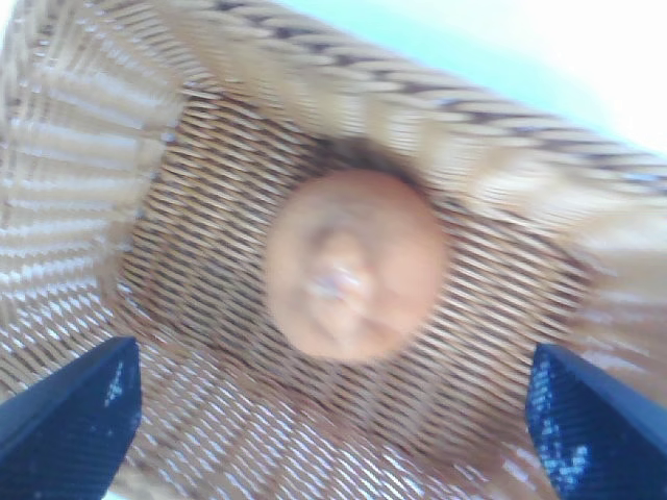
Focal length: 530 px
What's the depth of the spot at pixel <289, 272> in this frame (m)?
Roughly 0.212 m

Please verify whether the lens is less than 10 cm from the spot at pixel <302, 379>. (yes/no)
No

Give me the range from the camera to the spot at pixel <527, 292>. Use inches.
Roughly 9.7 in

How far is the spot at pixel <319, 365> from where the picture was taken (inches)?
Roughly 10.4 in

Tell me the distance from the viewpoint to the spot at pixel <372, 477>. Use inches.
Roughly 9.7 in

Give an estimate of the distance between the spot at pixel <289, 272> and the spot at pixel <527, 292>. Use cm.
Roughly 11.2 cm

